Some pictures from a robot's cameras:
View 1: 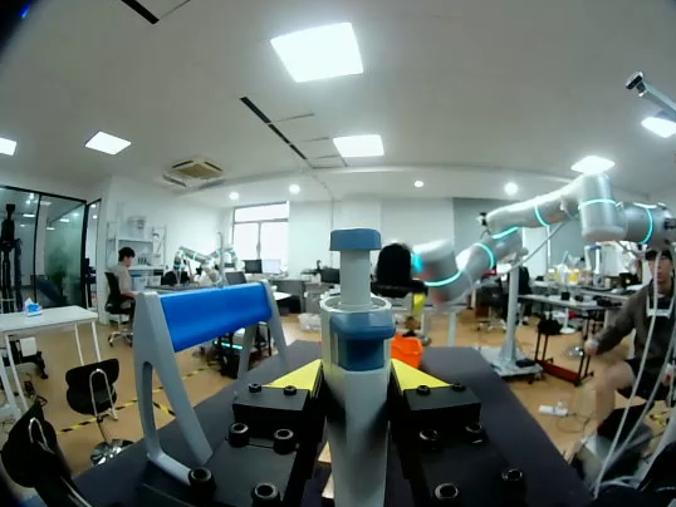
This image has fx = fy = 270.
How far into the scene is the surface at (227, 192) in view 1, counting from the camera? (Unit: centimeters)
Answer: Maybe 513 cm.
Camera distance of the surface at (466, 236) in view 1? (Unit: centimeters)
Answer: 529 cm or so.
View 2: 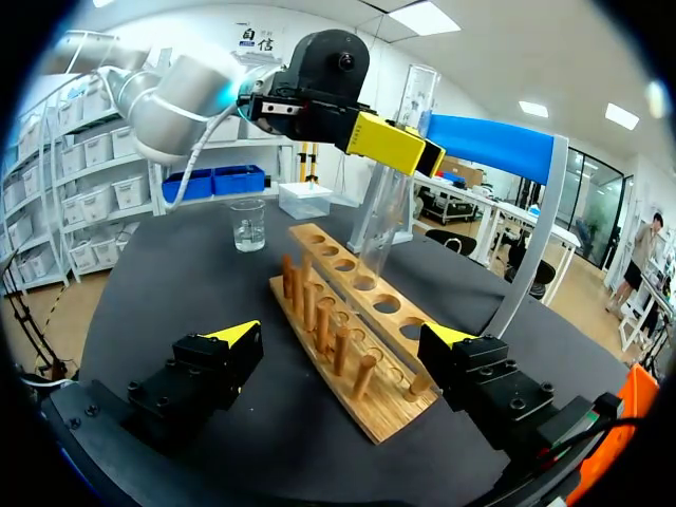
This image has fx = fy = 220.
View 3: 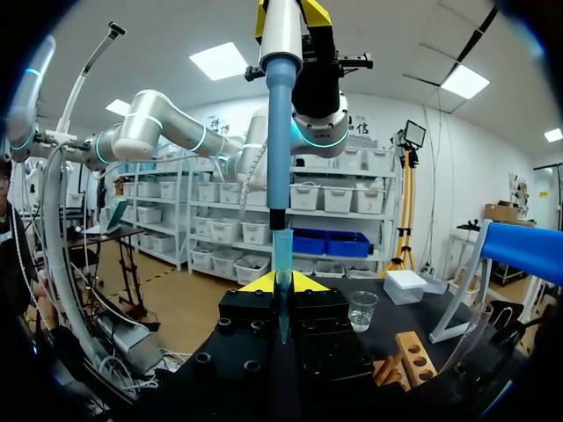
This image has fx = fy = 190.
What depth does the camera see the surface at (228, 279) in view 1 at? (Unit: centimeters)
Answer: 233 cm from the camera.
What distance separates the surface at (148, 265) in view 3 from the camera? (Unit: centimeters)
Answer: Around 205 cm.
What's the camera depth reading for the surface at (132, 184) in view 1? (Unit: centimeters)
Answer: 365 cm, roughly.
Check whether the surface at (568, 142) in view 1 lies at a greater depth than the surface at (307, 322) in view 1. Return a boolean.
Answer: False
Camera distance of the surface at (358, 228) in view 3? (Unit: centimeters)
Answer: 221 cm.
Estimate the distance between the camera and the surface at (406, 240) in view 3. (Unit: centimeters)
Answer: Maybe 167 cm.
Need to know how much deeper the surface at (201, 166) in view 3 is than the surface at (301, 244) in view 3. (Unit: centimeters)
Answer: Just about 33 cm.
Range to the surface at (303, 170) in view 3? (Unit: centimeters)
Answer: 180 cm, roughly.
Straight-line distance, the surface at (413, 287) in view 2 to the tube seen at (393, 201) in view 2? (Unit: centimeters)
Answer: Close to 22 cm.
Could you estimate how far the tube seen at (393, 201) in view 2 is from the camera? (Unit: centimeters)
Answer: Around 15 cm.
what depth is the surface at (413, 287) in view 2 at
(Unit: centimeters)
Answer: It's about 33 cm away.
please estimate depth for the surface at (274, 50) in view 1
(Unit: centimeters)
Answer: I'd estimate 156 cm.
